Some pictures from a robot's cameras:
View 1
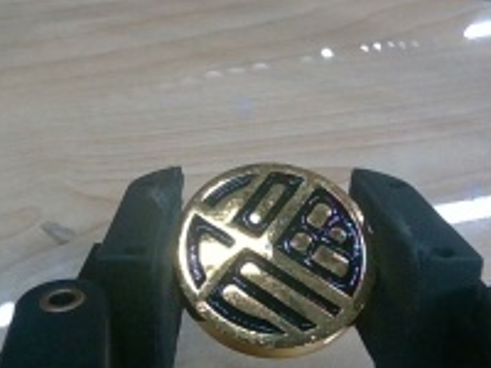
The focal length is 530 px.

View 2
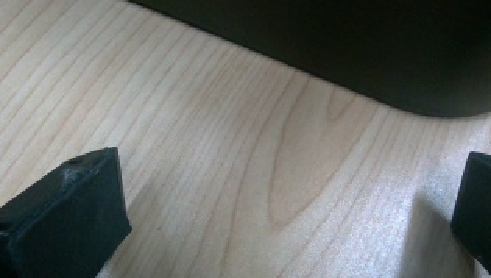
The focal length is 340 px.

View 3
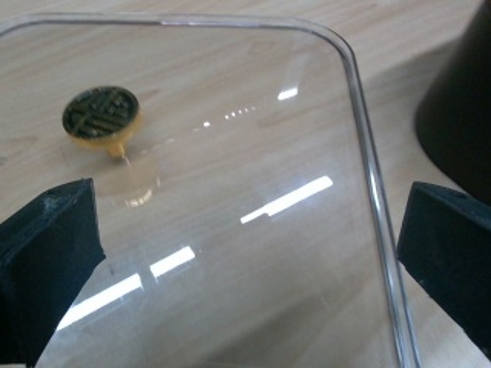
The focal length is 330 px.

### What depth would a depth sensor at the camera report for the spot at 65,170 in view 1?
Approx. 0.159 m

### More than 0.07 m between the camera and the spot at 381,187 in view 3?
Yes

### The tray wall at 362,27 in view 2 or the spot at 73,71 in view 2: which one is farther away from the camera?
The spot at 73,71 in view 2

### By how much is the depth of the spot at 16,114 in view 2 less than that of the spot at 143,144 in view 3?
0.057 m

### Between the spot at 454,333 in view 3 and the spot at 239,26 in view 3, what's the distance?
Approx. 0.211 m

